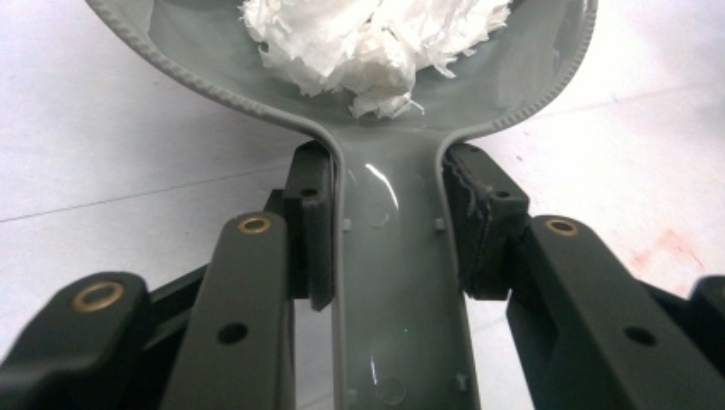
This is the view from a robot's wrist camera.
**Question:** What distance is there between point column 24, row 48 and point column 324, row 72 (mm)?
**Answer:** 138

**Question:** Between point column 445, row 272 and point column 180, row 255, what's the distance (mm)?
**Answer:** 100

**Question:** Camera distance of point column 180, row 255 (mm)?
**Answer:** 135

**Question:** How far into the scene is point column 135, row 99, counting from the camera (mm)?
**Answer:** 154

**Question:** From where the camera stands, is point column 190, row 101 or point column 221, row 64 closer?
**Answer:** point column 221, row 64

**Question:** How much distance separates the camera from point column 24, row 48 (mm)?
**Answer:** 151

**Question:** Depth to point column 445, row 272, please. I need it in mm.
**Answer:** 83

